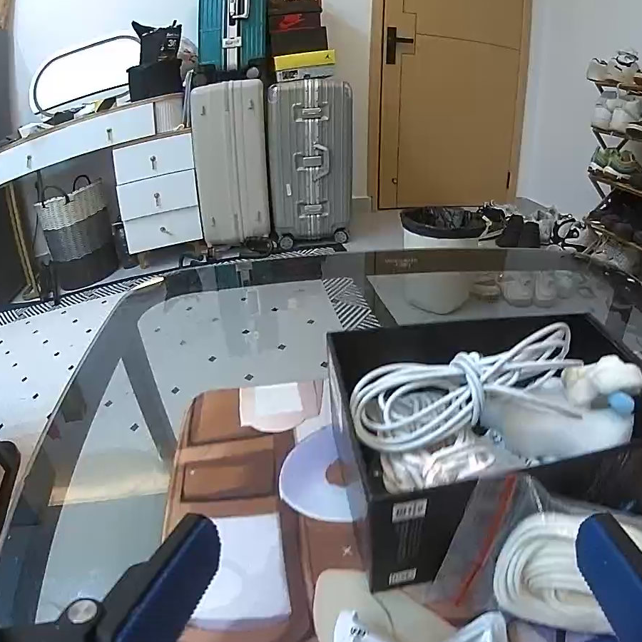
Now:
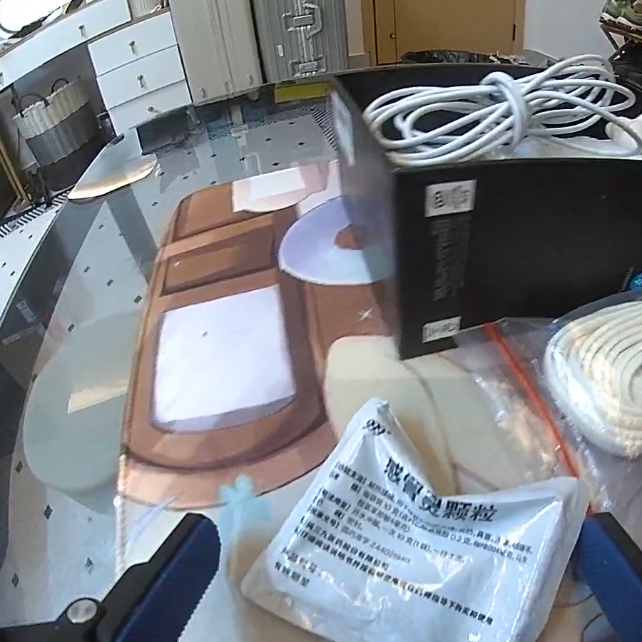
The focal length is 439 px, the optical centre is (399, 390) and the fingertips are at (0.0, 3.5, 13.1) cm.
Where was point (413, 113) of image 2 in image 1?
[393, 394]
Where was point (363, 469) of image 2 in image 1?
out of view
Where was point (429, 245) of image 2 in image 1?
[394, 534]
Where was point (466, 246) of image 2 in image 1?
[419, 535]
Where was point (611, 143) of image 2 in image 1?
[562, 395]
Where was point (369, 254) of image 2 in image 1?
[352, 492]
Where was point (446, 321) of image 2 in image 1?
[406, 571]
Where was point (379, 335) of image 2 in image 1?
[356, 569]
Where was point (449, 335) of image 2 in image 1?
[408, 580]
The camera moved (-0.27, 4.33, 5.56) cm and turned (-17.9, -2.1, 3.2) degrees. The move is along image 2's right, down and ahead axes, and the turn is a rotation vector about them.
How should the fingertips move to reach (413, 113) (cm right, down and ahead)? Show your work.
In image 1: (393, 394)
Lens distortion: too large to triangulate
Depth ≈ 14.2 cm
Right of the camera ≈ 0.5 cm
Down from the camera ≈ -10.5 cm
Offset = (right, down, depth) - fingertips = (0.5, -10.5, 14.2) - (0.0, 3.5, 13.1) = (0.5, -14.0, 1.1) cm
Between the fingers? no
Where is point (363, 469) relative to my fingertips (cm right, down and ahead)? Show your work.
In image 1: out of view, so can't triangulate
Depth ≈ 11.4 cm
Right of the camera = (x - centre x) · depth / focal length = (363 - 399) · 11.4 / 439 = -0.9 cm
Down from the camera = (y - centre y) · depth / focal length = (469 - 390) · 11.4 / 439 = 2.1 cm
Offset = (right, down, depth) - fingertips = (-0.9, 2.1, 11.4) - (0.0, 3.5, 13.1) = (-0.9, -1.4, -1.7) cm
Between the fingers? maybe
